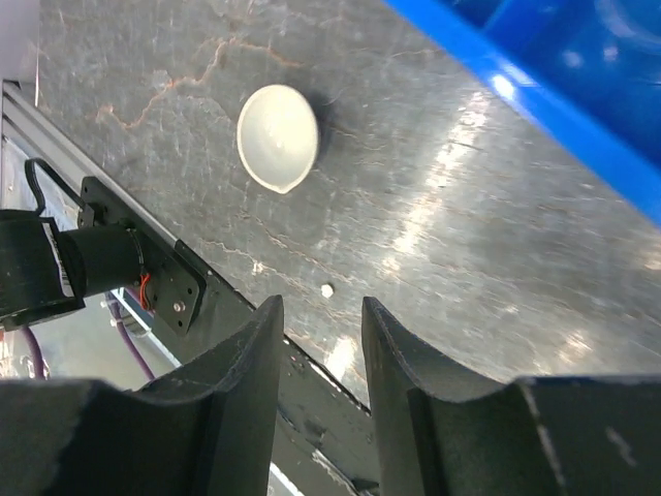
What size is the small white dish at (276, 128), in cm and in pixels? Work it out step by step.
Real size ≈ 6.4 cm
Opposite edges: (256, 179), (299, 93)
Size in the image = √((299 - 256)² + (179 - 93)²) = 96 px
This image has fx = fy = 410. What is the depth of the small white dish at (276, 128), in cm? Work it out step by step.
Depth = focal length × real size / size in the image = 410 × 6.4 / 96 = 27.3 cm
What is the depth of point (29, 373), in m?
0.638
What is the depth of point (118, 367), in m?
0.479
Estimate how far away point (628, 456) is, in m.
0.031
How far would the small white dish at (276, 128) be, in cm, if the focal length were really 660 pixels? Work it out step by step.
Depth = focal length × real size / size in the image = 660 × 6.4 / 96 = 44.0 cm
